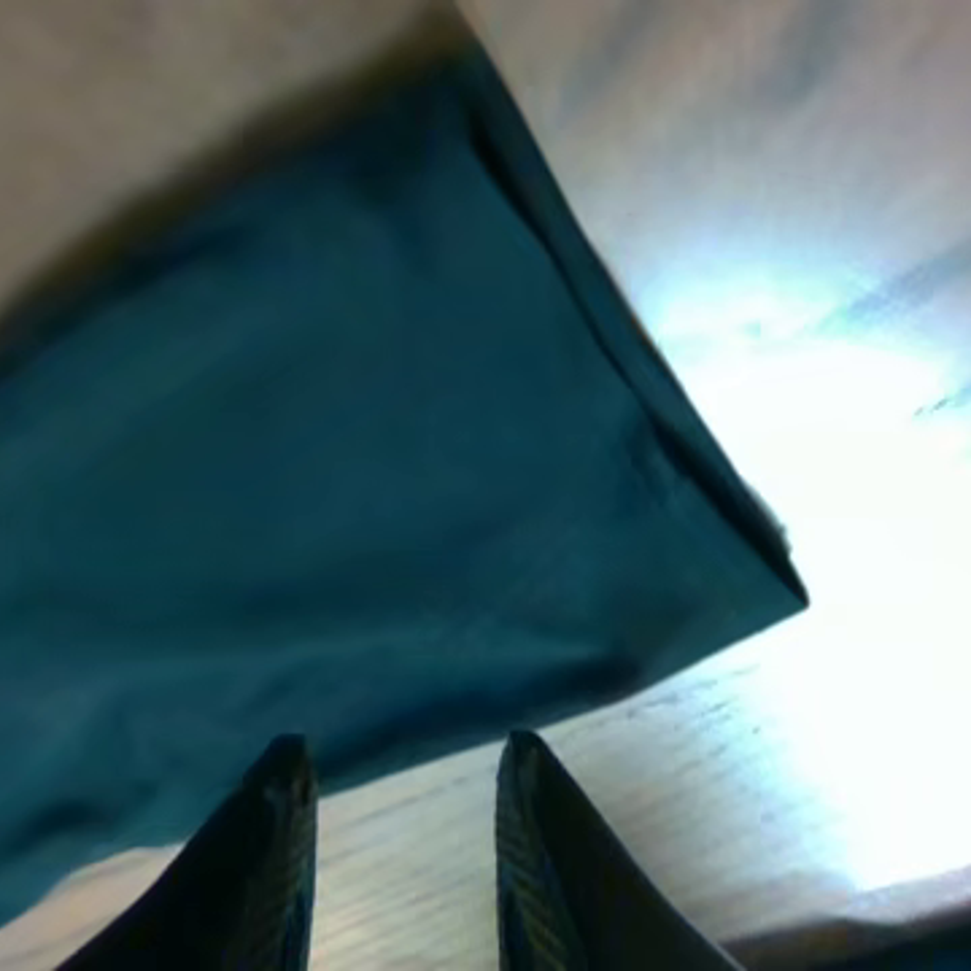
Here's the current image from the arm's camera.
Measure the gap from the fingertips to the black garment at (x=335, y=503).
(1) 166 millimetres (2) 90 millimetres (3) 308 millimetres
2
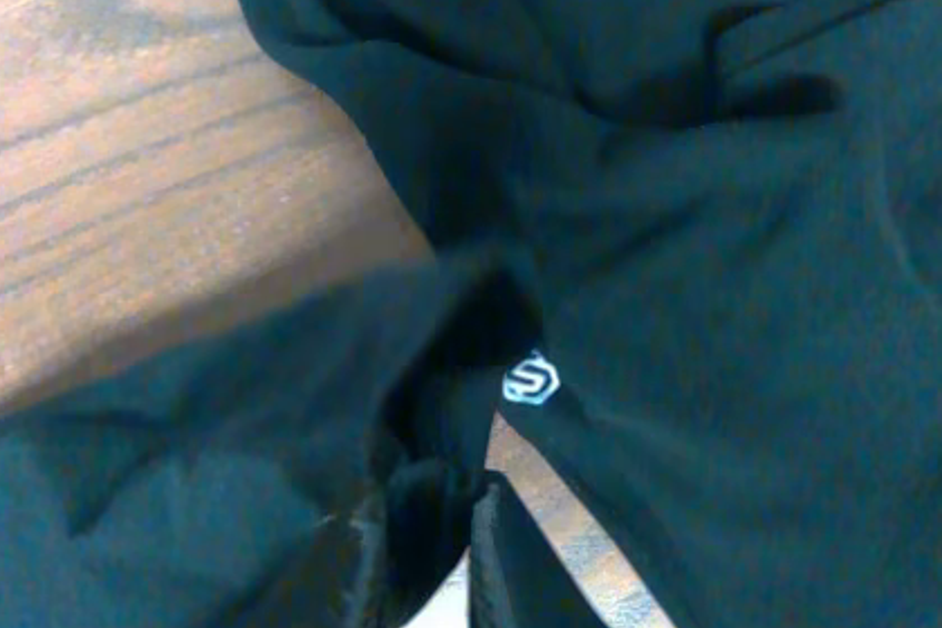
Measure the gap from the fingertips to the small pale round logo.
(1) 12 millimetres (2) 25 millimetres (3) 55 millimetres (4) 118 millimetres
4
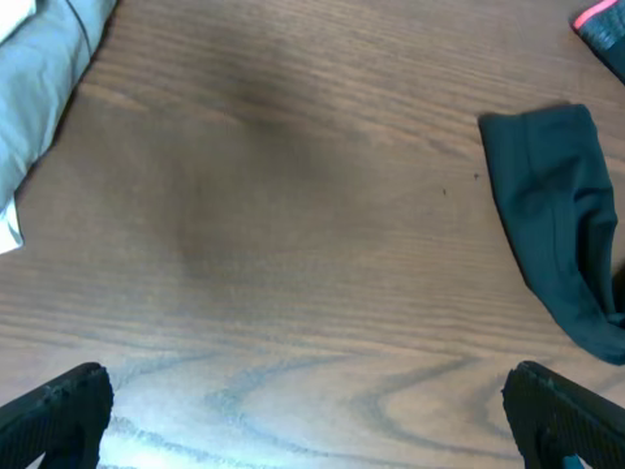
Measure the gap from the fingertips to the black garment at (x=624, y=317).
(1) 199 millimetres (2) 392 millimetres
2
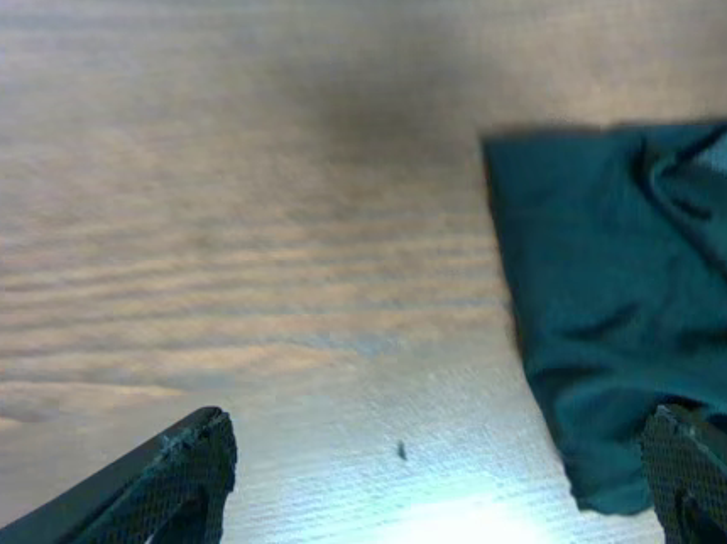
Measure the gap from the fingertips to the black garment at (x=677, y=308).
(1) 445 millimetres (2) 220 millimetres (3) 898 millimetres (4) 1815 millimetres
2
